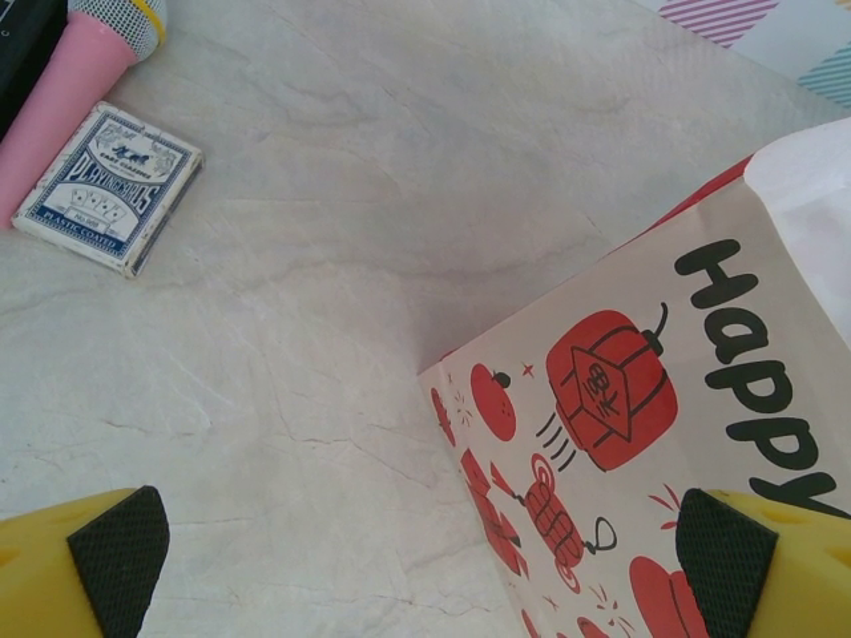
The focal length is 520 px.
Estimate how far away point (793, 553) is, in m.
0.068
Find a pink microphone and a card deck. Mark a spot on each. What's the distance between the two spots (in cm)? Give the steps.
Pink microphone: at (67, 80), depth ≈ 29.6 cm
Card deck: at (108, 186), depth ≈ 30.2 cm
Difference in the image plane ≈ 6.3 cm
Depth difference = 30.2 - 29.6 = 0.6 cm
Straight-line distance = √(difference in the image plane² + depth difference²) = √(6.3² + 0.6²) = 6.3 cm
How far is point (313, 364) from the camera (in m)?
0.330
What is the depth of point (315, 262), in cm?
34.7
